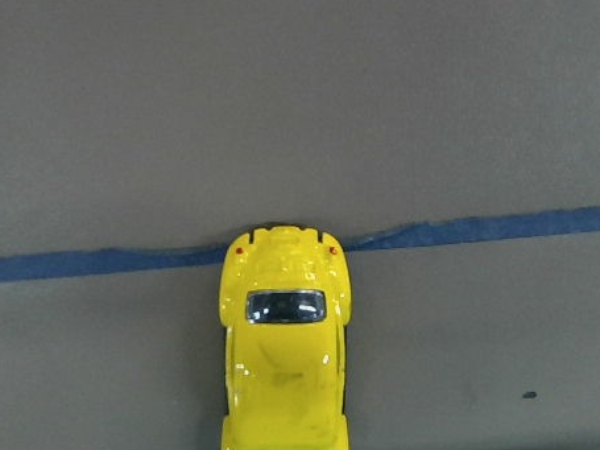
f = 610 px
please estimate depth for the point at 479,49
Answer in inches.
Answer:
8.6 in
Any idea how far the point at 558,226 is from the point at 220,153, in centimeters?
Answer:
13.1 cm
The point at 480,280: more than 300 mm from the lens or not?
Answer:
No
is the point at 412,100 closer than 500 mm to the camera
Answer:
Yes
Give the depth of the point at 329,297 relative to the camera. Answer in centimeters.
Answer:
20.6 cm
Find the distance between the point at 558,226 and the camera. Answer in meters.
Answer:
0.234 m
